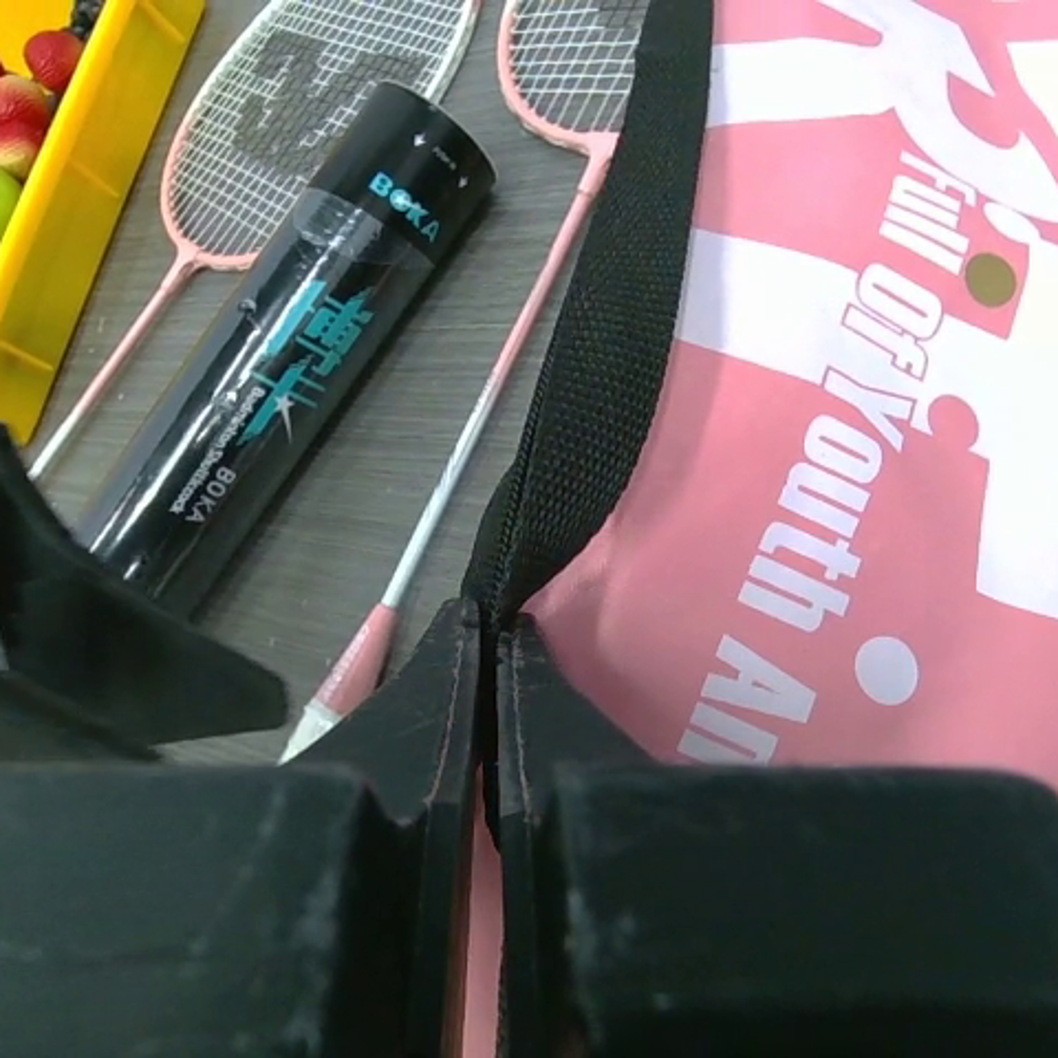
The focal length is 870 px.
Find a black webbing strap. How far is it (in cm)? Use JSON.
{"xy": [605, 362], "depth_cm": 15.5}
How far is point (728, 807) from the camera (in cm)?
3.4
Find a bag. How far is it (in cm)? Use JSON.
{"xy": [849, 508], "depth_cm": 18.2}
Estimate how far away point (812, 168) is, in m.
0.200
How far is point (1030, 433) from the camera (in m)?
0.198
